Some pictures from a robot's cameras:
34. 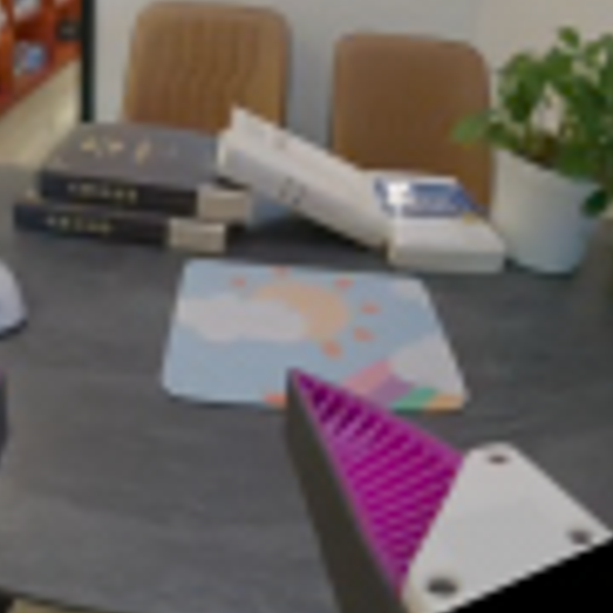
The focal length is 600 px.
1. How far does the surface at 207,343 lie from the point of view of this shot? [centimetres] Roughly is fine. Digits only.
50
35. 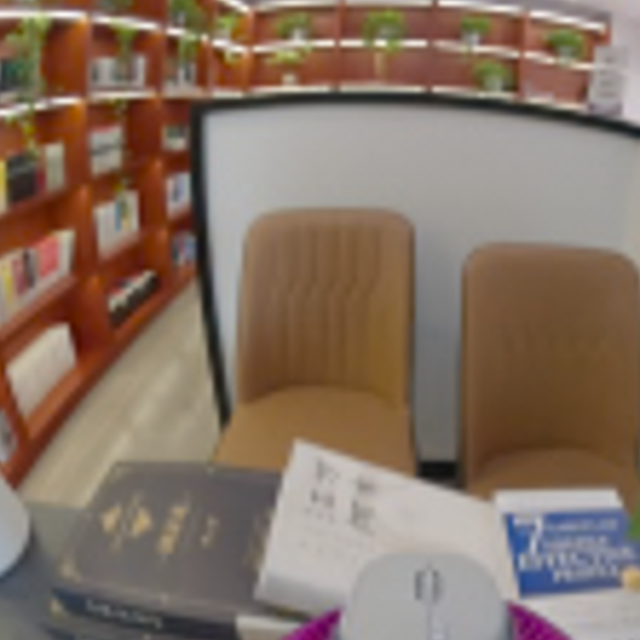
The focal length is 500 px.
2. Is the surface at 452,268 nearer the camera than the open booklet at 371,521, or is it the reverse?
open booklet at 371,521
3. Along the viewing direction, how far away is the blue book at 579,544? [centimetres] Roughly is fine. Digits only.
39
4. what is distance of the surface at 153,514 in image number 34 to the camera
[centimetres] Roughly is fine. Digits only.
35
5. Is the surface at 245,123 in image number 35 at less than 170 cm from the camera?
yes
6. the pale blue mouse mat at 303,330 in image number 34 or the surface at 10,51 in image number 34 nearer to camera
pale blue mouse mat at 303,330 in image number 34
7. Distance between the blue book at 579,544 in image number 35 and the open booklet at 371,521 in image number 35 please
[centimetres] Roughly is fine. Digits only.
21
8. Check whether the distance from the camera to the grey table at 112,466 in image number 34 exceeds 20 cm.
yes
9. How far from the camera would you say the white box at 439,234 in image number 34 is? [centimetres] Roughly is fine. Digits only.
67
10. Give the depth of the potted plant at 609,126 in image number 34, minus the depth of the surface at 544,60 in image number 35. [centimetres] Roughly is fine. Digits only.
-316
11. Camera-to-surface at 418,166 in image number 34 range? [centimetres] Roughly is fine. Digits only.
133
